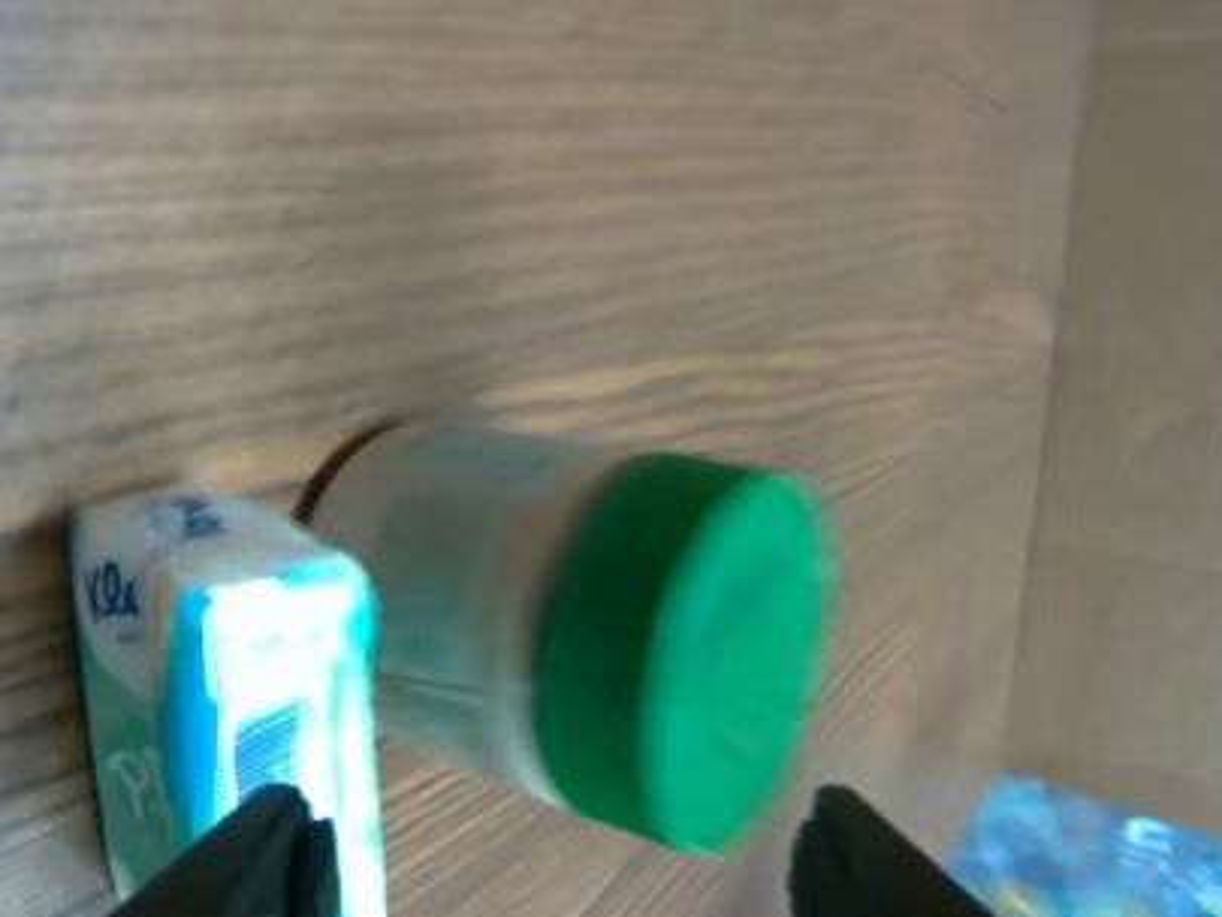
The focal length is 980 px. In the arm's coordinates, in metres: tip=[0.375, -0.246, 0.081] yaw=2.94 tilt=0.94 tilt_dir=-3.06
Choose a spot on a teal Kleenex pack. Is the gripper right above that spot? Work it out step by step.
Teal Kleenex pack: at (224, 610)
Going straight down, the gripper lands at: (205, 699)
Gap right in the picture ≈ 0.003 m
Gap up in the picture ≈ 0.012 m
Picture right, in the arm's axes = (cos(yaw), sin(yaw)) = (cos(2.94), sin(2.94)) = (-0.980, 0.200)
Picture up, in the arm's axes = (-sin(yaw), cos(yaw)) = (-0.200, -0.980)
Move = gap right × picture right + gap up × picture up = 0.003 × (-0.980, 0.200) + 0.012 × (-0.200, -0.980) = (-0.005, -0.011) m
New position = tip + move = (0.375, -0.246) + (-0.005, -0.011) = (0.370, -0.257) m
Distance to move = √((-0.005)² + (-0.011)²) = 0.012 m
Lined up (within 0.02 m)? 0.012 < 0.02, so yes
